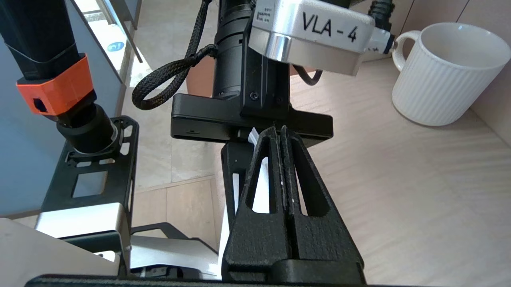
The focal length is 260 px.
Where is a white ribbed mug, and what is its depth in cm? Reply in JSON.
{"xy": [442, 75], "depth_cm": 28.2}
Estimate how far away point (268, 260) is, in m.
0.068
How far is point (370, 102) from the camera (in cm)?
37.4
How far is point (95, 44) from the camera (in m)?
1.398
